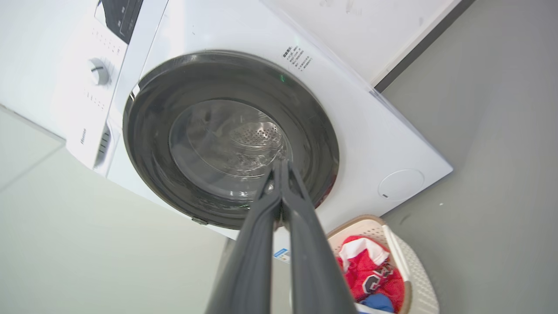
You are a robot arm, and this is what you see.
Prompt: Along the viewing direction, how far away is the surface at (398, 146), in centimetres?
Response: 48.4 centimetres

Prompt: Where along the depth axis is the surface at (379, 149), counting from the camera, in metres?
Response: 0.491 metres

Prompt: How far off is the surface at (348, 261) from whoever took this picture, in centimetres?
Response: 56.1 centimetres

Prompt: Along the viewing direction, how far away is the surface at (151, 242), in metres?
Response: 1.190 metres

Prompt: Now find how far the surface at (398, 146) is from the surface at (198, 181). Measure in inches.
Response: 20.4 inches

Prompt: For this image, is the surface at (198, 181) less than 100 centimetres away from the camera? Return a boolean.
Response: true

